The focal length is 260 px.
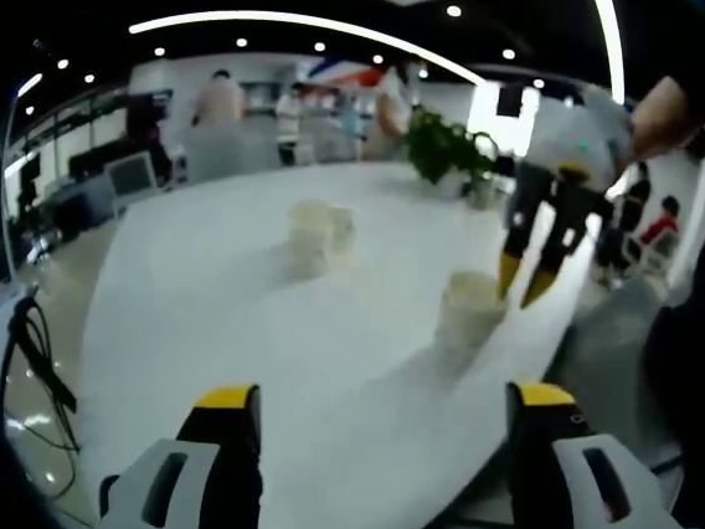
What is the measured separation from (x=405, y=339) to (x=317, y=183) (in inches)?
30.40

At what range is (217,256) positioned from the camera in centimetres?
45.9

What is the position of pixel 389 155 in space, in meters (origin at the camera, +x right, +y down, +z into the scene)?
(0.220, -0.688, 1.567)

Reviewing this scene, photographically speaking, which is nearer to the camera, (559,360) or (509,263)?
(509,263)

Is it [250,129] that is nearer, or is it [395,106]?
[250,129]

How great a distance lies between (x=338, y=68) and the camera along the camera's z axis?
14.559 ft

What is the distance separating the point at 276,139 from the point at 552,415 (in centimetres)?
131.2

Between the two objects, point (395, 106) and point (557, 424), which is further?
point (395, 106)

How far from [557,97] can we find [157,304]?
581.9 cm

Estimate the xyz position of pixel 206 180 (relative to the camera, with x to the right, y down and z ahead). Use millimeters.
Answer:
(-632, -360, 972)

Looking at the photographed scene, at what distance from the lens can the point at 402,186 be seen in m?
0.989

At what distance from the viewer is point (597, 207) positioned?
0.509 feet

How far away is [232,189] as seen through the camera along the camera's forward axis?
86.5 cm

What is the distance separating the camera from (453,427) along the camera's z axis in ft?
0.684

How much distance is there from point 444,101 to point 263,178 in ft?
18.534

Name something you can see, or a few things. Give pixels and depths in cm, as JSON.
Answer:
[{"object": "white paper cup", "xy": [467, 312], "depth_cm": 22.4}, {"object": "potted plant", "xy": [438, 148], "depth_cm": 75.9}, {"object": "white table", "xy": [225, 304], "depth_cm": 34.7}]

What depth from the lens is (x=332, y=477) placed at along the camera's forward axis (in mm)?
168

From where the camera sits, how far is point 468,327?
23.2 centimetres
